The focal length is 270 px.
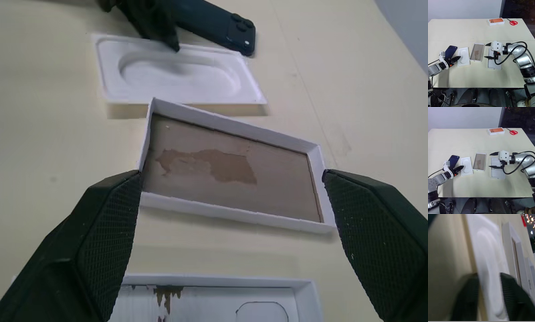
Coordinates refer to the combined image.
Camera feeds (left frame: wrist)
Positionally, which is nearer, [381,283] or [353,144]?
[381,283]

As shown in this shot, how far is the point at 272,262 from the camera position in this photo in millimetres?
205

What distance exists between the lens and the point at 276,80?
0.35 m

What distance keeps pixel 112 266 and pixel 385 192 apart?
0.08 m

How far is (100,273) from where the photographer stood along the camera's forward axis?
64 mm

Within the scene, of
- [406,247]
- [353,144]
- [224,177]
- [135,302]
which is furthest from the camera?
[353,144]

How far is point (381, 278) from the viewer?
0.228ft

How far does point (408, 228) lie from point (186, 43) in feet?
1.01

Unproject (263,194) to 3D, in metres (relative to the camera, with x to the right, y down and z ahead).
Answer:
(0.047, 0.030, 0.237)

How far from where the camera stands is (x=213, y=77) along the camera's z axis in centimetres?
30.2

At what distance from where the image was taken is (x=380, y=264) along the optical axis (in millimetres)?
70

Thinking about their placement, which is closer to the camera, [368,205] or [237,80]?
[368,205]

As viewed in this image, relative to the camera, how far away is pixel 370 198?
74 millimetres

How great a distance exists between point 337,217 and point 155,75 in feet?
0.75

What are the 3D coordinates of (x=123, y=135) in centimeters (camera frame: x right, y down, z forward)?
(-7.2, -2.1, 21.8)

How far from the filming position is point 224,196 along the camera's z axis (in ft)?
0.72

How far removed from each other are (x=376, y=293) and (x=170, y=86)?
0.24 metres
